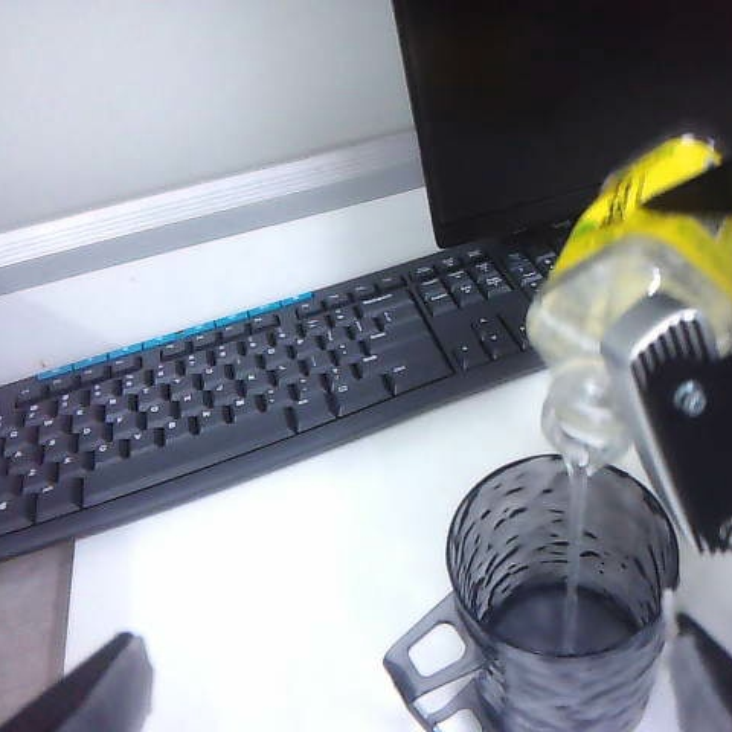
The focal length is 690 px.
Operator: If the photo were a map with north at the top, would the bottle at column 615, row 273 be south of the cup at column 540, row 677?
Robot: no
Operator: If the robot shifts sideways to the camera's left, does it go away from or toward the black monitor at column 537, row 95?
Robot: away from
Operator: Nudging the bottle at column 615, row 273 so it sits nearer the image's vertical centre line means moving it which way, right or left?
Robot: left
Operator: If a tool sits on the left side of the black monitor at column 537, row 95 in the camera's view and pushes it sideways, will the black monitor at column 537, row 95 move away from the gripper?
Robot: yes
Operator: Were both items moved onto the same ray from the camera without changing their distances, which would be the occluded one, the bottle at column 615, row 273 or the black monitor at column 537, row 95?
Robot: the black monitor
